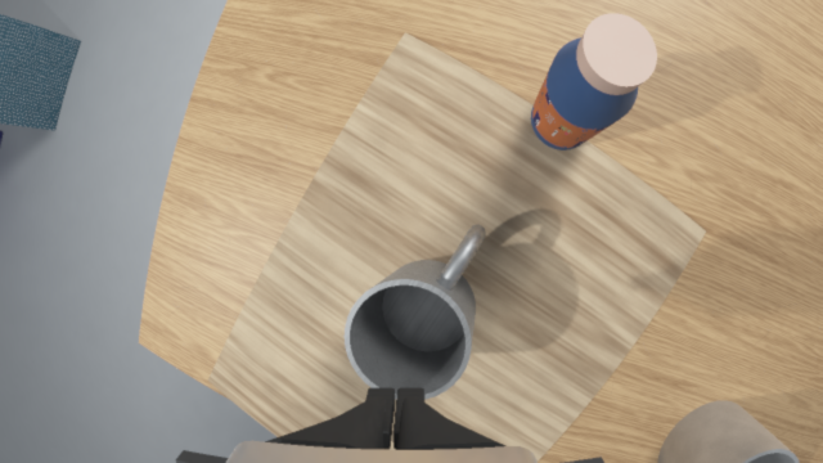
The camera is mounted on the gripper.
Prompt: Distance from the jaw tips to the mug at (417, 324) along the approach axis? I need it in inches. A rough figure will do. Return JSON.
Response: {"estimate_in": 6}

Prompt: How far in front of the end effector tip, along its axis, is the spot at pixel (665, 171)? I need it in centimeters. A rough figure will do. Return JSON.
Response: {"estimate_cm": 13}

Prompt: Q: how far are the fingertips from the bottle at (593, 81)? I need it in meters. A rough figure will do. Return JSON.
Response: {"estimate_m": 0.14}

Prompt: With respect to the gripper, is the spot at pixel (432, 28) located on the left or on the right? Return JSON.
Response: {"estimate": "right"}

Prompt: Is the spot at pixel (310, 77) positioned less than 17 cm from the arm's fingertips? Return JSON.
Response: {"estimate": false}

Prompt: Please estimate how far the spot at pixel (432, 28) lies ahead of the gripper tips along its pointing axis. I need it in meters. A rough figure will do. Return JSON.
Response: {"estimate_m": 0.16}

